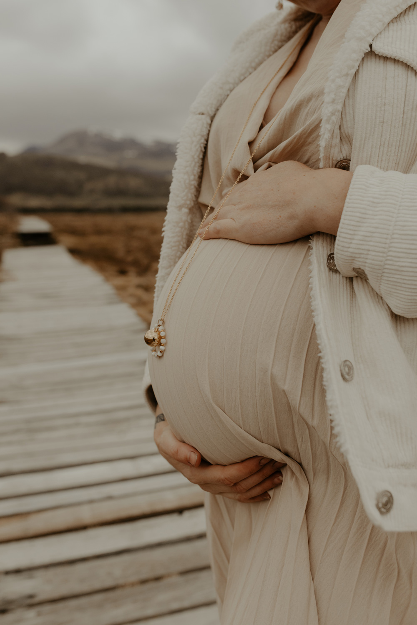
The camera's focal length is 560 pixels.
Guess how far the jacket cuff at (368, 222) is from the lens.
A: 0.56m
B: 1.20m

A

